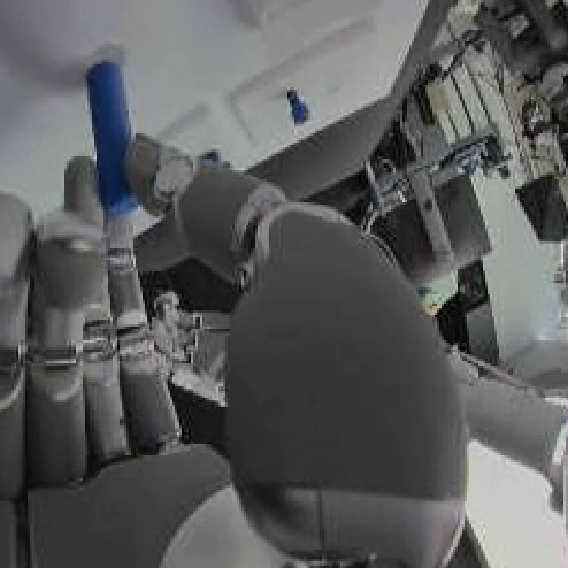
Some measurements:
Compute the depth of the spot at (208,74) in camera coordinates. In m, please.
0.162 m.
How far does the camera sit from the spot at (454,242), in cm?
140.8 cm.
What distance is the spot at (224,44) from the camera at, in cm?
14.6 cm.
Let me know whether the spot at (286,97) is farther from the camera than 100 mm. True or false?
True.
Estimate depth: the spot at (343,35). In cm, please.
18.4 cm.
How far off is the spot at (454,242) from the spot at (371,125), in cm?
119.3 cm.
